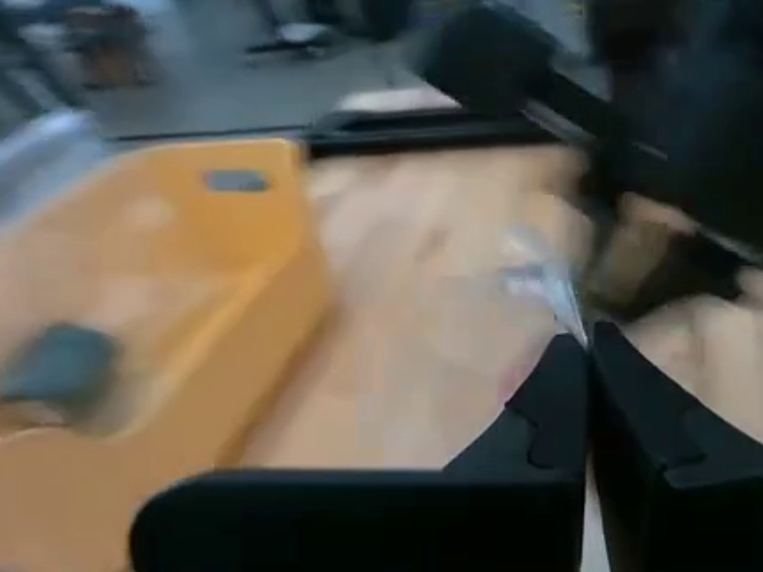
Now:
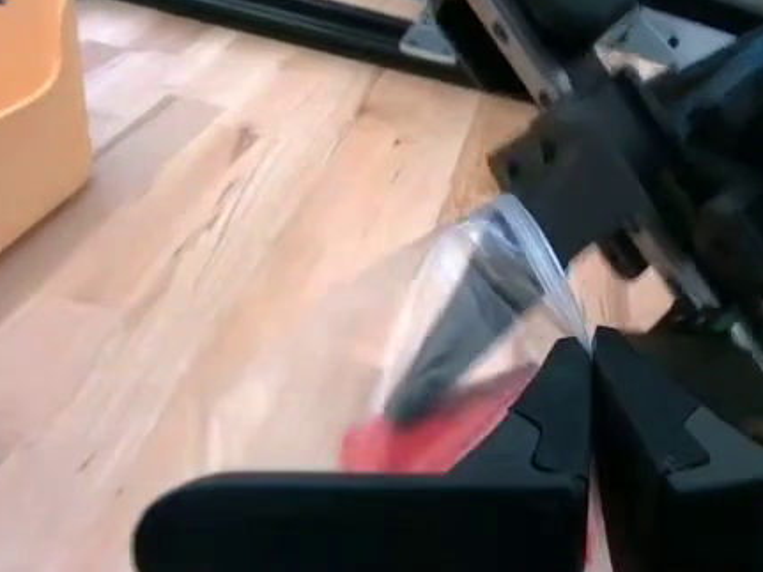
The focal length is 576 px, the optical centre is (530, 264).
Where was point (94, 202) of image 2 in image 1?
[342, 317]
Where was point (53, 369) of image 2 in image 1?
[337, 449]
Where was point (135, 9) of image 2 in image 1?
[347, 162]
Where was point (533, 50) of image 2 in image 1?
moved
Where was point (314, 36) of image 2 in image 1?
[476, 136]
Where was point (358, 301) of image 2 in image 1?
hidden
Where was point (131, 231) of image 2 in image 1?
[371, 333]
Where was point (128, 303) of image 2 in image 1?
[377, 390]
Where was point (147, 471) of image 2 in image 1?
hidden
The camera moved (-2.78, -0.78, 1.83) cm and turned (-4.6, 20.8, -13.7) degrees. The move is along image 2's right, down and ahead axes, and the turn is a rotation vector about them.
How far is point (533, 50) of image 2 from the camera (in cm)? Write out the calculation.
In image 1: it moved, so can't triangulate
Depth ≈ 14.6 cm
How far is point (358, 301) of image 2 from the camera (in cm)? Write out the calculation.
In image 1: hidden, so can't triangulate
Depth ≈ 33.0 cm
